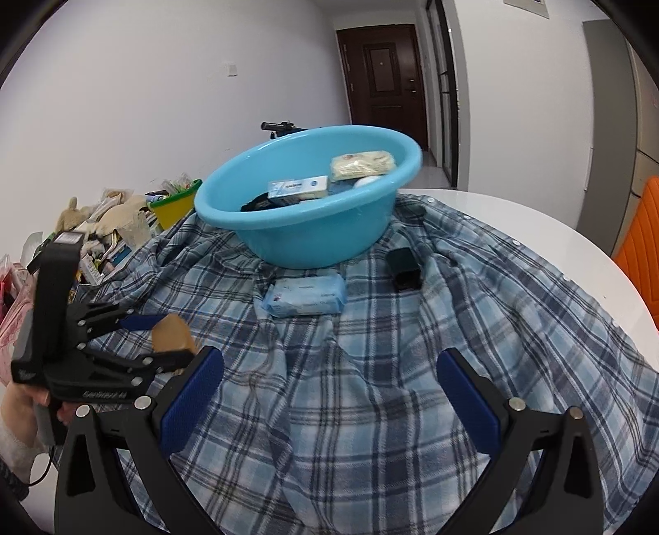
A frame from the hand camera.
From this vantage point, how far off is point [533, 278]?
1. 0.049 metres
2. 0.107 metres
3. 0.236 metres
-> 3. 0.236 metres
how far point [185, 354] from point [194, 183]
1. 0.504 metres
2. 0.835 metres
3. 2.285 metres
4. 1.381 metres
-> 1. 0.504 metres
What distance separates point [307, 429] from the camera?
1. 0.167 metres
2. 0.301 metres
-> 1. 0.167 metres
